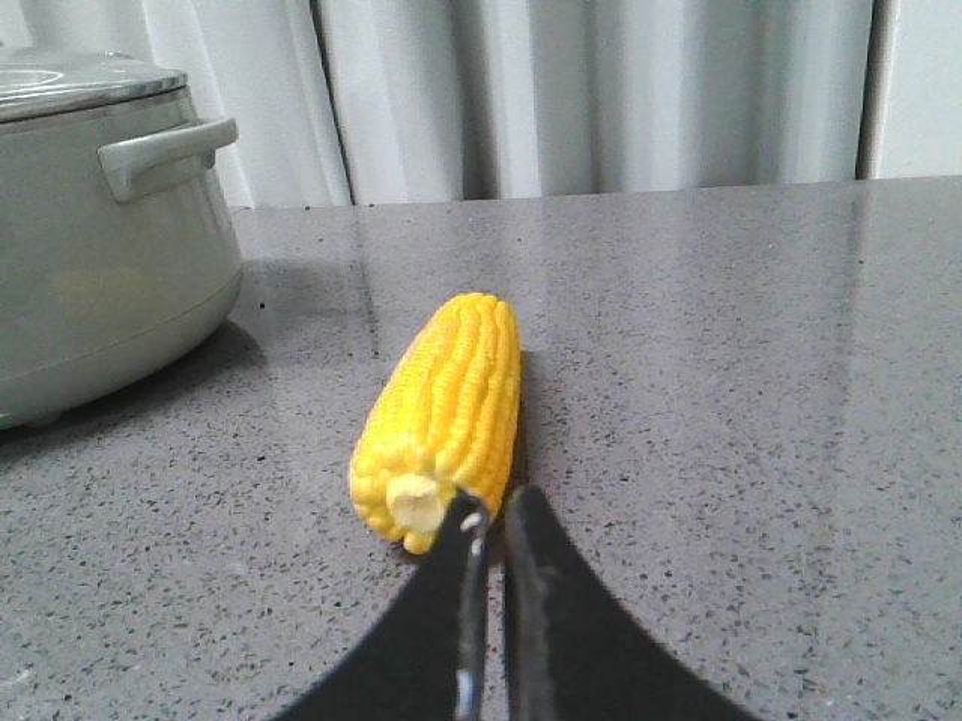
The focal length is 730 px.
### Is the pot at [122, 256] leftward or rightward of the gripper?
The answer is left.

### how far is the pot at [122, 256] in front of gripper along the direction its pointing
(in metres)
Approximately 0.232 metres.

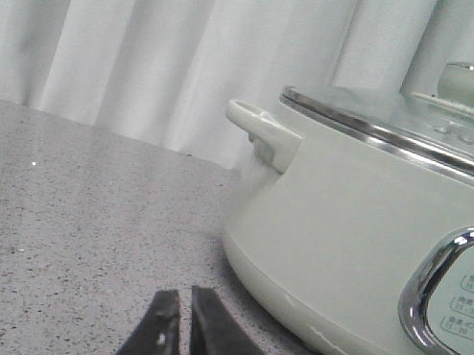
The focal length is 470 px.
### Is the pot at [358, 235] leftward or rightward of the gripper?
The answer is right.

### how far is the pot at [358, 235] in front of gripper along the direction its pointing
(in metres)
Approximately 0.137 metres.

